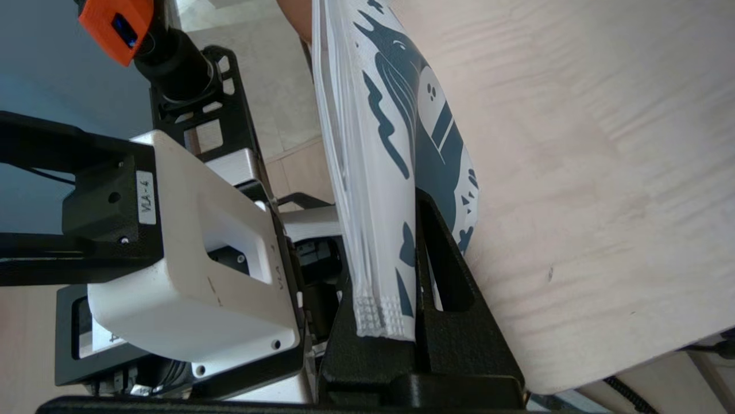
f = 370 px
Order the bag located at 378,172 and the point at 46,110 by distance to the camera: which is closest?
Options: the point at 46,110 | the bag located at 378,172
the bag located at 378,172

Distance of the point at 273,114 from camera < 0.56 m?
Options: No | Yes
No

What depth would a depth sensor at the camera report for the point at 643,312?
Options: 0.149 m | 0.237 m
0.237 m

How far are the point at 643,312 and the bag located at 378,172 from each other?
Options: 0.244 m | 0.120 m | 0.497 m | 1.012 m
0.244 m

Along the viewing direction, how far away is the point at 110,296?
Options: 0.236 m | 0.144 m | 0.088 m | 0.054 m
0.236 m

